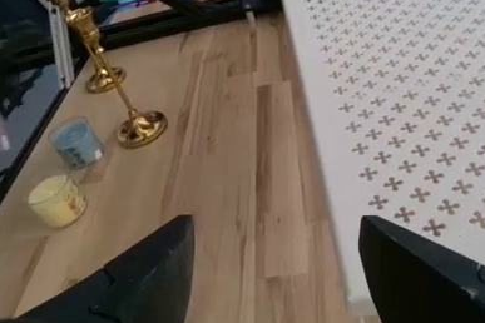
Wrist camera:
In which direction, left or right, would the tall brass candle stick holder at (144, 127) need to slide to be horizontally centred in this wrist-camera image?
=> right
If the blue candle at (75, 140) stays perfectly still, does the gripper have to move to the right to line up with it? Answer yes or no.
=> no
